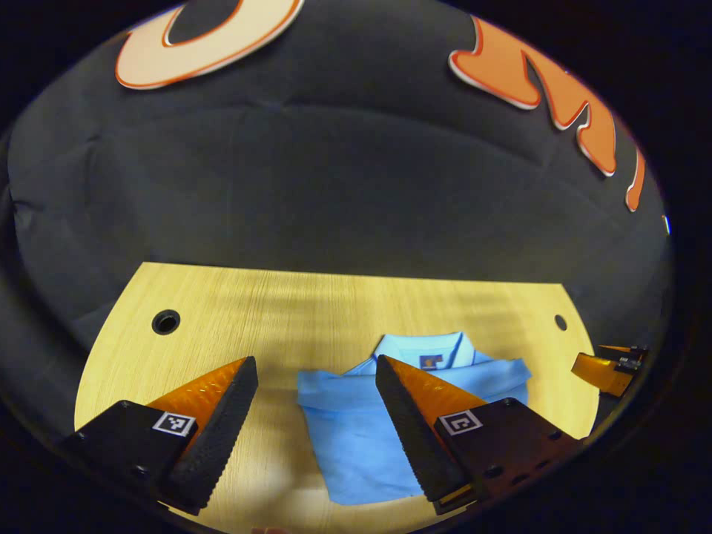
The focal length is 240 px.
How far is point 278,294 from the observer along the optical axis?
16.27 inches

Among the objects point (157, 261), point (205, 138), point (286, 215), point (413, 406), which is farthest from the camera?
point (157, 261)

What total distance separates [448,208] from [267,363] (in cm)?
36.9

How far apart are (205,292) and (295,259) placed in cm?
19.3

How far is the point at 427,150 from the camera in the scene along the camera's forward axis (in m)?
0.247

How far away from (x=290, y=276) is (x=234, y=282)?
112 millimetres

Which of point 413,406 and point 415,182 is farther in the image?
point 415,182

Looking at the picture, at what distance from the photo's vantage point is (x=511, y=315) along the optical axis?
451 mm

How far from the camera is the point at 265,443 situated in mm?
203

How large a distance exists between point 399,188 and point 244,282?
337 millimetres

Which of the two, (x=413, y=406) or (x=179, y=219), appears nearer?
(x=413, y=406)

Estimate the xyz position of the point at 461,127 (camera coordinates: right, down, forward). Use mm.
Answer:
(133, -184, 214)

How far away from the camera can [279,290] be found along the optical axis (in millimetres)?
421

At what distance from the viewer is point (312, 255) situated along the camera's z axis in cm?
38.7

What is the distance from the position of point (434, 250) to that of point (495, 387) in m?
0.284

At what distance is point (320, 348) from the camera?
343mm

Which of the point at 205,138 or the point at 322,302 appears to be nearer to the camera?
the point at 205,138

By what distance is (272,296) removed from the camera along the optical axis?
16.06 inches

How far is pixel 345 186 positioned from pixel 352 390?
0.306 m

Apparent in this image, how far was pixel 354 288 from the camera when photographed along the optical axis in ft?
1.486

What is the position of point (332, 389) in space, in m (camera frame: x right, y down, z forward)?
(-0.025, 0.190, 0.283)

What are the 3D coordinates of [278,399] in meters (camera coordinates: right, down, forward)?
(-0.097, 0.205, 0.263)

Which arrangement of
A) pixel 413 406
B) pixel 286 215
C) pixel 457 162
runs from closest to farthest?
1. pixel 413 406
2. pixel 457 162
3. pixel 286 215
